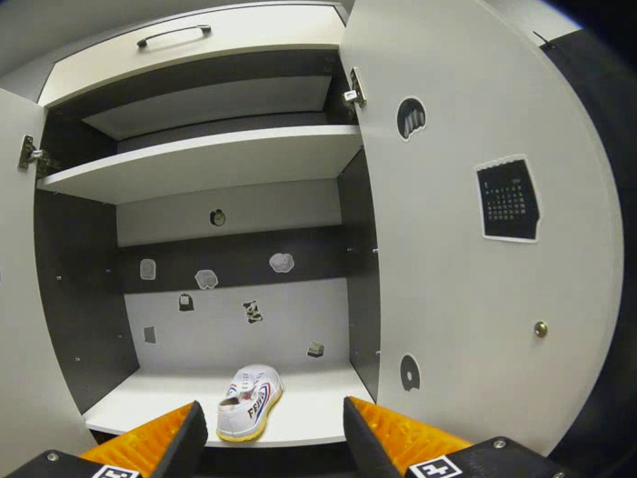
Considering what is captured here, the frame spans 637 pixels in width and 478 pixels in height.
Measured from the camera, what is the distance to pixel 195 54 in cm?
30.2

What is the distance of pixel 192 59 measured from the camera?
1.017ft

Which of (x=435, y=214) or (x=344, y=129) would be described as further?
(x=344, y=129)

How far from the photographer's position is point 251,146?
35.1 cm

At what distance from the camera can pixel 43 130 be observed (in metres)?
0.28

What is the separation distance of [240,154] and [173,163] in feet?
0.32

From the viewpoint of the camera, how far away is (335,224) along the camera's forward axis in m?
0.59

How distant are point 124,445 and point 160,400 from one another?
17.72 inches

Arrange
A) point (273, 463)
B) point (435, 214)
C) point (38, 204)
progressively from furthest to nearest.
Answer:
1. point (273, 463)
2. point (38, 204)
3. point (435, 214)

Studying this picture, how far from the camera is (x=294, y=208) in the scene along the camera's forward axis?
22.88 inches

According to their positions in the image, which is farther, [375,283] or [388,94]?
[375,283]

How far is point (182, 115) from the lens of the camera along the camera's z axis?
492 millimetres

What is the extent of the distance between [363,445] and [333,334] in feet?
1.65

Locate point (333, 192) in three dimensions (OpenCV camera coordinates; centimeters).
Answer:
(3.2, -10.9, 58.9)

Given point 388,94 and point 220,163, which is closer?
point 388,94

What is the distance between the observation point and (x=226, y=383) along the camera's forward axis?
478 millimetres

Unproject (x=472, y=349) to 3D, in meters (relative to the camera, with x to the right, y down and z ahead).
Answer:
(0.099, 0.072, 0.150)

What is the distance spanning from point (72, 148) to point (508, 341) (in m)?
0.65

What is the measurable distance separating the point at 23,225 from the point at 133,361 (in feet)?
1.41

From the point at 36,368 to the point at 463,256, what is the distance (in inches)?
20.34

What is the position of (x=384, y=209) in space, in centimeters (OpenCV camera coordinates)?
(6.8, -3.4, 28.9)

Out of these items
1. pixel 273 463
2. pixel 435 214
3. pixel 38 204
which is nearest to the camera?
pixel 435 214

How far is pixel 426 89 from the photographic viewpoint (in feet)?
0.55
